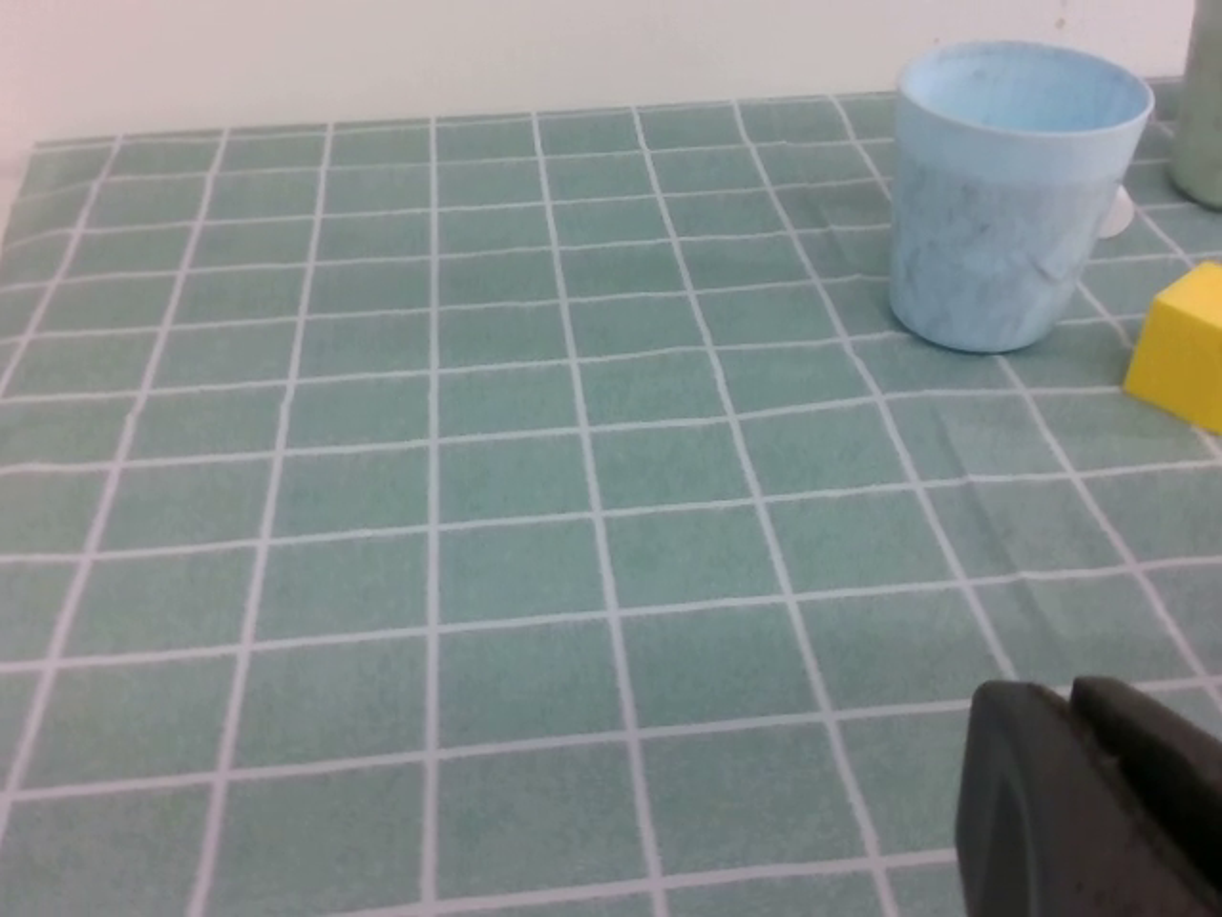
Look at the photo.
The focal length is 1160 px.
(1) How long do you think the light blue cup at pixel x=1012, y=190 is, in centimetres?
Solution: 10.6
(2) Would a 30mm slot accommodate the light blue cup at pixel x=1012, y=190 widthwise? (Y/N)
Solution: N.
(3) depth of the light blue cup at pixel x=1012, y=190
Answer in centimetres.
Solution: 35.7
